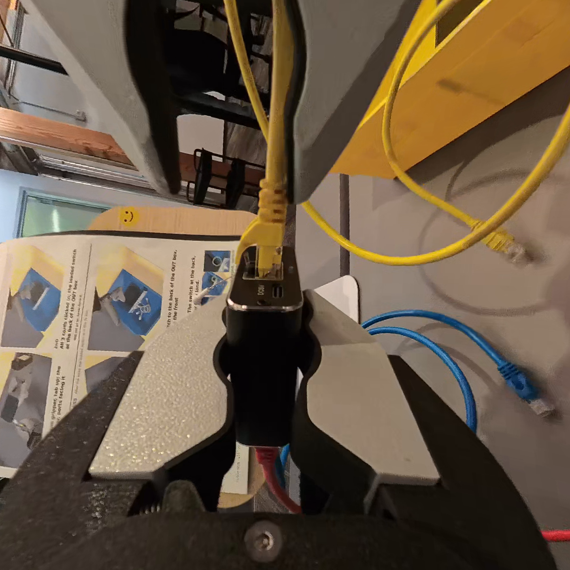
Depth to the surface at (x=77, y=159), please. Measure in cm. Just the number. 426.4
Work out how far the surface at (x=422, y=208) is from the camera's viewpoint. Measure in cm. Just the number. 35.6
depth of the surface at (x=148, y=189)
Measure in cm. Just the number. 455.3
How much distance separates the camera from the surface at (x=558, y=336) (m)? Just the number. 0.223
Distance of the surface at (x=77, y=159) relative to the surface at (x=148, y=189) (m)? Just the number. 0.926
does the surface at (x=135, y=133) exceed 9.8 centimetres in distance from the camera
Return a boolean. false
